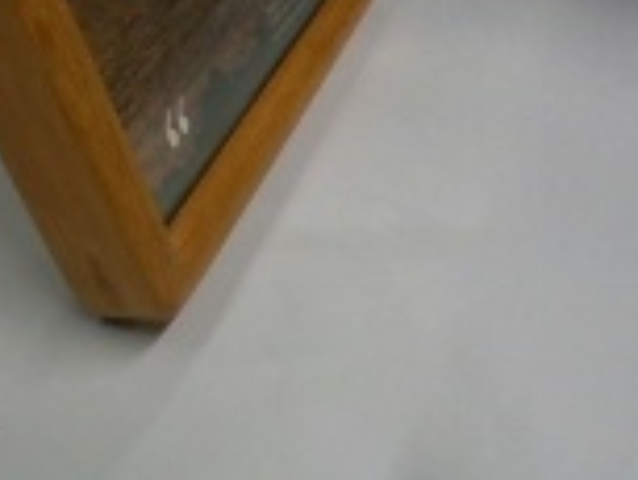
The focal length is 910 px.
- Tell me how far into the scene pixel (202, 298) sits, measured from the camera. (in millimeters) Just the number.
= 197
- Compute the depth of pixel (89, 14) in camera coordinates. (in millimeters) Just the number.
= 162
- Depth of pixel (160, 248) from the viewer? (in millimeters) Just the number.
= 175
- Range to pixel (160, 394)? (in millimeters) Just the number.
= 177
- Where along the depth axis is pixel (131, 315), counting from the camera? (in millimeters) Just the number.
= 181
- i need the depth for pixel (319, 93)
(in millimeters) Just the number.
= 260
- Are the camera and pixel (202, 43) separated by more than 400 mm? Write 1 for yes and 0 for no.
= 0
